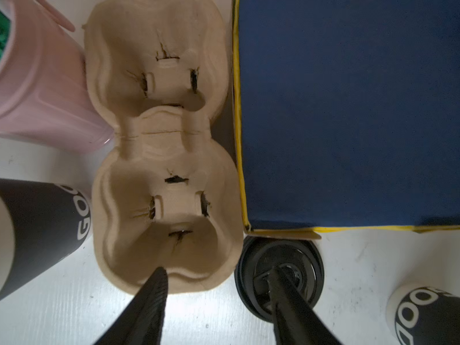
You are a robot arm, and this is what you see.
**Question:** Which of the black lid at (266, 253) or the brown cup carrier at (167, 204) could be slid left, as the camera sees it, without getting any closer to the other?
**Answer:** the brown cup carrier

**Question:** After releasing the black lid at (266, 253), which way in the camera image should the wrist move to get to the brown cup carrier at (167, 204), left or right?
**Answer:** left

